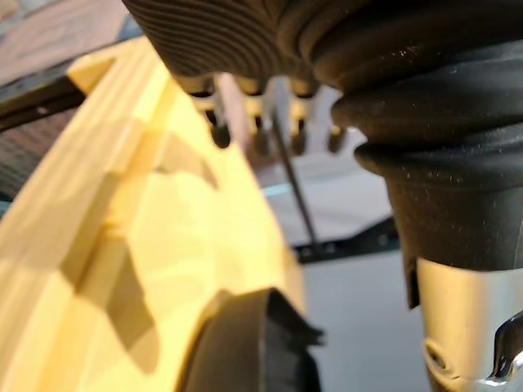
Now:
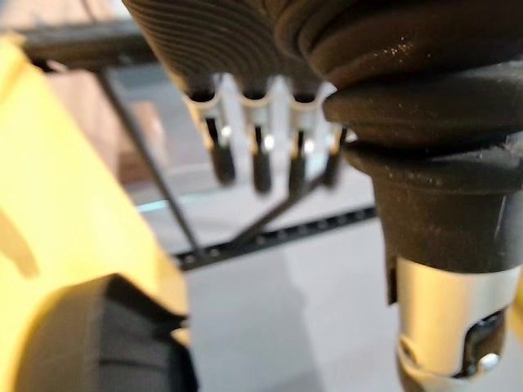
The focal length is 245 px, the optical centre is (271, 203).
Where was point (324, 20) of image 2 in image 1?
on the gripper
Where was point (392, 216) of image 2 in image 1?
on the gripper
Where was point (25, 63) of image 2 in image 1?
hidden
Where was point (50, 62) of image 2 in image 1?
hidden
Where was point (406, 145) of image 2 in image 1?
on the gripper
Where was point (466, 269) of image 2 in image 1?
on the gripper
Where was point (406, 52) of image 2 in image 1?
on the gripper
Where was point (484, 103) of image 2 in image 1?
on the gripper
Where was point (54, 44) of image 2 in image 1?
hidden
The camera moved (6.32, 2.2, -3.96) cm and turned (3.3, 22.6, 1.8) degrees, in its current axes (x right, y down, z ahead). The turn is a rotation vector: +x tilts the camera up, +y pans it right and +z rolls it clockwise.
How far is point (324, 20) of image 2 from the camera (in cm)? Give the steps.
Same point in image 1: it moves with the camera, so can't triangulate
Depth: about 5.0 cm
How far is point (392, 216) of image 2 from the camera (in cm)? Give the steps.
Same point in image 1: it moves with the camera, so can't triangulate
Depth: about 7.5 cm
